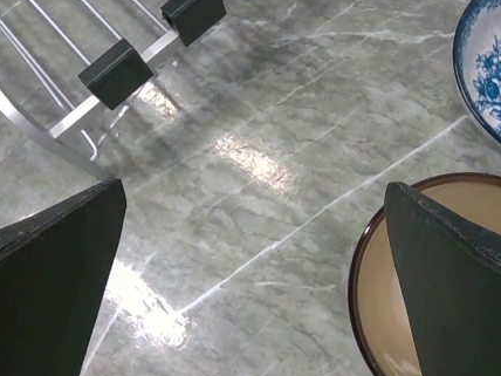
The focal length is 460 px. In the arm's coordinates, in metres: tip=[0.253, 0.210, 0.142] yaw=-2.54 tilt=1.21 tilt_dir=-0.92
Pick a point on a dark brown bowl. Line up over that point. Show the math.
Dark brown bowl: at (382, 308)
Going straight down, the gripper lands at: (288, 238)
Offset right in the picture ≈ 0.046 m
Offset up in the picture ≈ -0.037 m
Picture right, in the arm's axes = (cos(yaw), sin(yaw)) = (cos(-2.54), sin(-2.54)) = (-0.824, -0.566)
Picture up, in the arm's axes = (-sin(yaw), cos(yaw)) = (0.566, -0.824)
Move = offset right × picture right + offset up × picture up = 0.046 × (-0.824, -0.566) + (-0.037) × (0.566, -0.824) = (-0.059, 0.004) m
New position = tip + move = (0.253, 0.210) + (-0.059, 0.004) = (0.194, 0.214) m
Distance to move = √((-0.059)² + 0.004²) = 0.059 m
Lined up before the move (within 0.02 m)? 0.059 ≥ 0.02, so no
